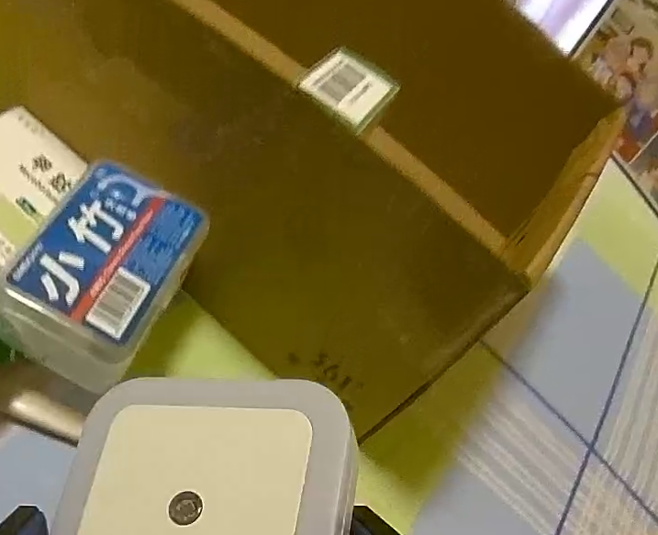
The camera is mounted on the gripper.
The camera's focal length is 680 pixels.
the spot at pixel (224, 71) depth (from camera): 233 millimeters
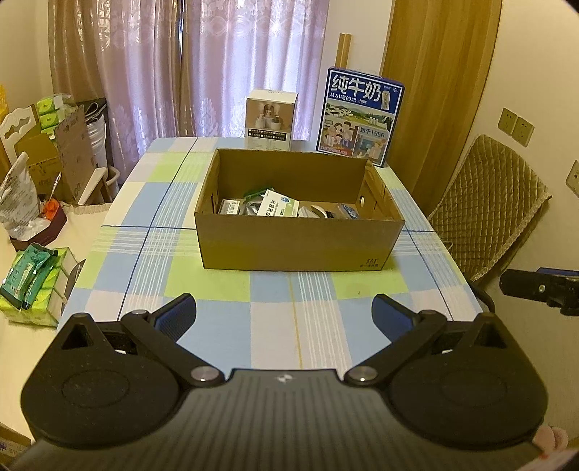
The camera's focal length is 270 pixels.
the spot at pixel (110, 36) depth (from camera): 880 millimeters
